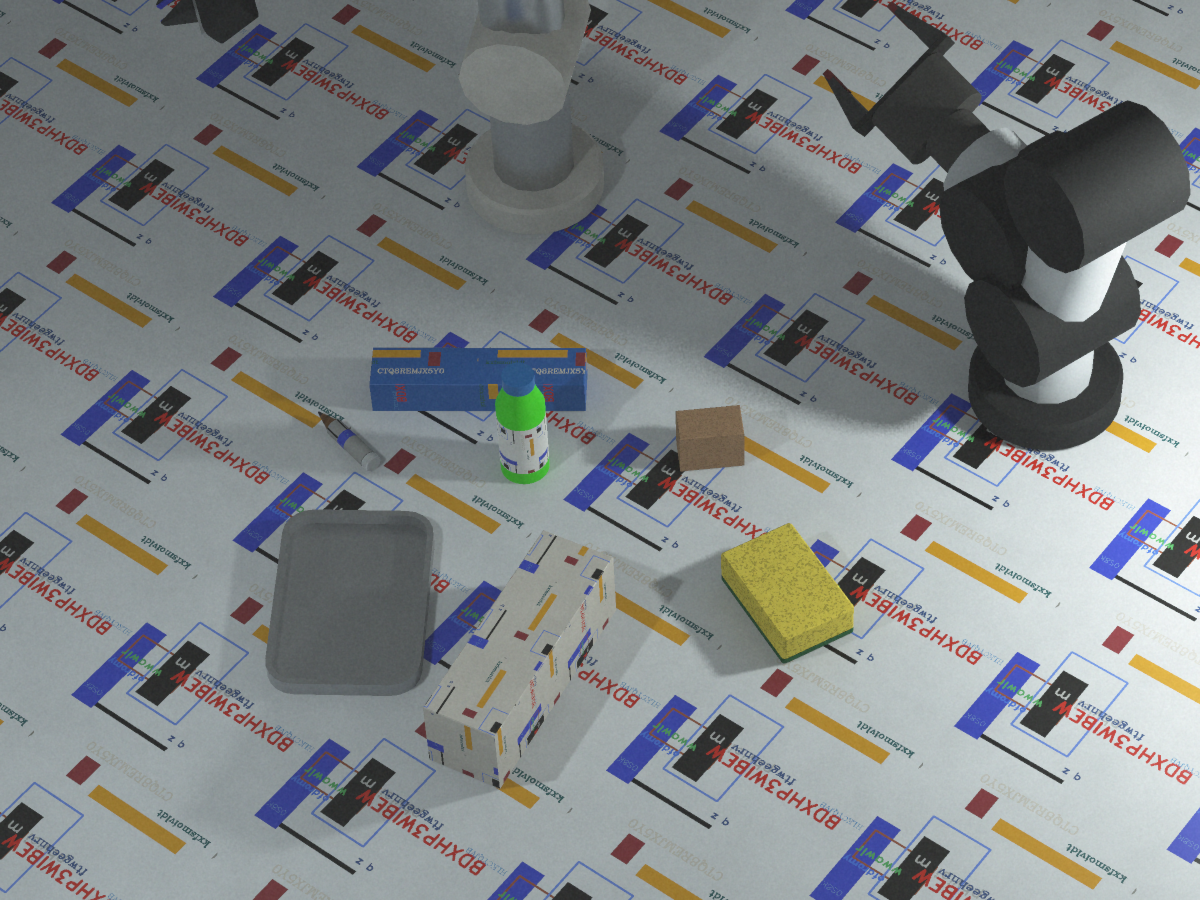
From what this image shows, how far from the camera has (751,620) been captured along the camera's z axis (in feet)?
10.56

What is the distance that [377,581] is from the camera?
3.26 metres

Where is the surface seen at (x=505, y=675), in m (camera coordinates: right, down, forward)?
(-0.082, 0.195, 3.094)

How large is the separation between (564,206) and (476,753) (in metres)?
0.66

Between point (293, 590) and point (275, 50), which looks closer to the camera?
point (293, 590)

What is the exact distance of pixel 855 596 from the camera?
3.23 metres

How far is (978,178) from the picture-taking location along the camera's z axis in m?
3.22

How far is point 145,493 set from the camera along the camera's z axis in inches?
131.57

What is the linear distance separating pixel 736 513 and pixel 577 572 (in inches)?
8.11

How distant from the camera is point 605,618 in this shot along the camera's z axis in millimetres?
3213

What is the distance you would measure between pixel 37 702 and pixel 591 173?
78.2 centimetres

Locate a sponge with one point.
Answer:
(787, 593)

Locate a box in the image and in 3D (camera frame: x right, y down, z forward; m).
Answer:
(710, 438), at (0.102, -0.011, 3.301)

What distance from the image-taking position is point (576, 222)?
3538mm

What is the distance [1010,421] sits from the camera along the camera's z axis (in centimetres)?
331.7

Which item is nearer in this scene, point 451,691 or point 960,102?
point 451,691

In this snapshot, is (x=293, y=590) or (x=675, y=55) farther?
(x=675, y=55)

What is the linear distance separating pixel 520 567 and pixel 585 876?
291 millimetres

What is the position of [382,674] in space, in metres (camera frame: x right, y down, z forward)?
(-0.194, 0.200, 3.193)
